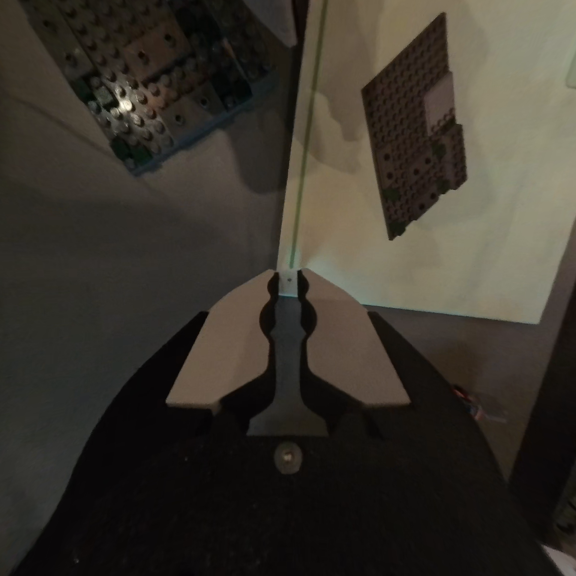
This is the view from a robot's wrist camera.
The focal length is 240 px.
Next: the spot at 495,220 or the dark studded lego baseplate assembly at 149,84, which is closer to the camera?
The dark studded lego baseplate assembly at 149,84
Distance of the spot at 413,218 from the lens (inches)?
5.8 inches
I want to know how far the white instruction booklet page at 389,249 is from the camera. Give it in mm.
150 millimeters
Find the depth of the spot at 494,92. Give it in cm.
13.4 centimeters
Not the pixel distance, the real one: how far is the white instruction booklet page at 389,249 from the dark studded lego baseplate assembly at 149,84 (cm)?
16.1 centimeters
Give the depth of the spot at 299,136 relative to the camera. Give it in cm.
13.6 centimeters
